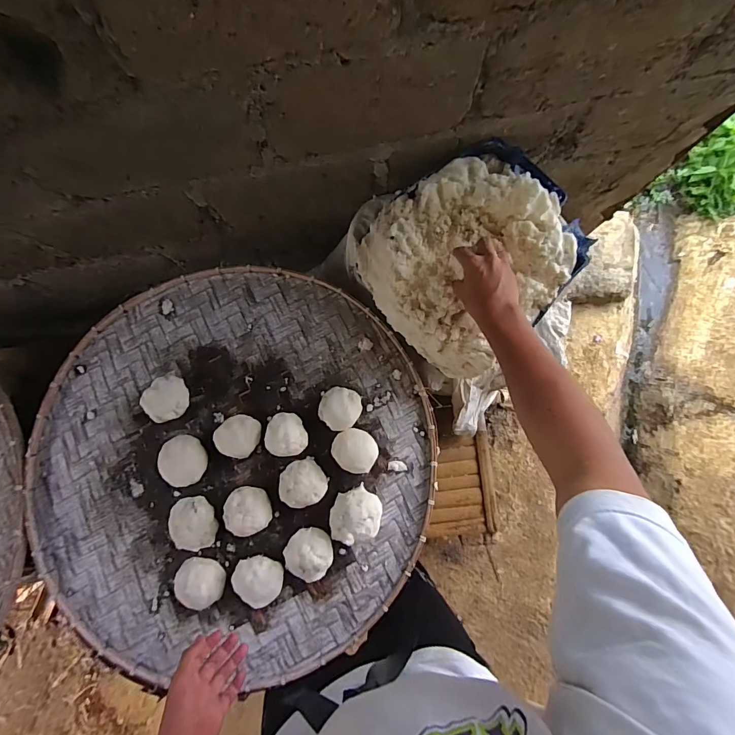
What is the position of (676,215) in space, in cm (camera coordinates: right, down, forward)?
(117.3, -58.0, 150.5)

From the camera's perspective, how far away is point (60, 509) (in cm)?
71.0

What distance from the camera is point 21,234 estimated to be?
2.208 ft

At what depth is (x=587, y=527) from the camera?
0.982ft

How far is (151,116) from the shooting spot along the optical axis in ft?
1.61

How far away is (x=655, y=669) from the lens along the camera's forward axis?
0.20 m

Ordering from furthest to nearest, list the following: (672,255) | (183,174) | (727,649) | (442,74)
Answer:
(672,255) → (183,174) → (442,74) → (727,649)

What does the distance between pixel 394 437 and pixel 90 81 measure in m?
0.64

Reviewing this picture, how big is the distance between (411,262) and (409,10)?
1.063 ft

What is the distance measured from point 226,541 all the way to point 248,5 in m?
0.74

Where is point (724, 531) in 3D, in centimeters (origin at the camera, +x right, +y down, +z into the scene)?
(111.2, 50.8, 127.7)

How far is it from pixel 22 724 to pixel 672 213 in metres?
2.86

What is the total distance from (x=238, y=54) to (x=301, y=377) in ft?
1.56

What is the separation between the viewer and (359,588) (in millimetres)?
695

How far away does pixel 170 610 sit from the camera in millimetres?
690

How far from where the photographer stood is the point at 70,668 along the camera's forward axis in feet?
4.38

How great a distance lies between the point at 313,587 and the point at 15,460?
57.7 cm

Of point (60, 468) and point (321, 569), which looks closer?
point (321, 569)

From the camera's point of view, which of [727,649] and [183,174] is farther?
[183,174]

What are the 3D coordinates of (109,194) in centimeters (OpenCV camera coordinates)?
(-41.5, -27.9, 62.3)

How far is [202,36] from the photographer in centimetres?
39.7

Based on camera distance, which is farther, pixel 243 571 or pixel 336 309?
pixel 336 309

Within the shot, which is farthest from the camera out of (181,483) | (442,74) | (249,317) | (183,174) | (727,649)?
(249,317)
